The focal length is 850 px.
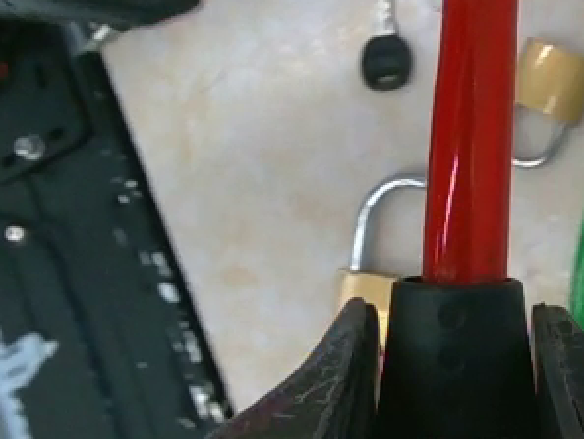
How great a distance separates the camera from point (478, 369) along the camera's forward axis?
0.12 m

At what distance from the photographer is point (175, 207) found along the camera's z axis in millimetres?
489

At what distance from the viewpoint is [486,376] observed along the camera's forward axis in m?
0.12

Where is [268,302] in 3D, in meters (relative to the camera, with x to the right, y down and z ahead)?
(-0.010, 0.043, 0.459)

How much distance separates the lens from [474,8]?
5.30 inches

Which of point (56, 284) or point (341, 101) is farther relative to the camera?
point (56, 284)

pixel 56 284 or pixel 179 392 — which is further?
pixel 56 284

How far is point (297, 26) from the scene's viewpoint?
45.6 centimetres

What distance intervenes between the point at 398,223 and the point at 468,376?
31.2 cm

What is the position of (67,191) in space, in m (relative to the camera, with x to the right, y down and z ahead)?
(-0.120, -0.016, 0.516)

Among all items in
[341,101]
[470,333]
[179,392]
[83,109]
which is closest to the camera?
[470,333]

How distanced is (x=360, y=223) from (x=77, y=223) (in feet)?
0.56

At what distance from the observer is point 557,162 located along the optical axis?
15.25 inches

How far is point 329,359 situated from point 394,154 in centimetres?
32.1

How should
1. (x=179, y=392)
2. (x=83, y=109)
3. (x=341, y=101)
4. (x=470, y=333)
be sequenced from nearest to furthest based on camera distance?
(x=470, y=333)
(x=341, y=101)
(x=179, y=392)
(x=83, y=109)

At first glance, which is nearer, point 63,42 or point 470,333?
point 470,333

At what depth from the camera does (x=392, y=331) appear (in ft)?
0.41

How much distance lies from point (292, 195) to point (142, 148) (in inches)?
3.79

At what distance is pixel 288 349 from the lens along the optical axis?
453 mm

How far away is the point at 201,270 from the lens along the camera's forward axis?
18.86 inches

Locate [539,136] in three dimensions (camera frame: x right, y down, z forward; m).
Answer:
(0.117, -0.039, 0.391)

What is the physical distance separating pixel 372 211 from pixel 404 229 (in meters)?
0.02

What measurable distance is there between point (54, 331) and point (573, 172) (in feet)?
0.99
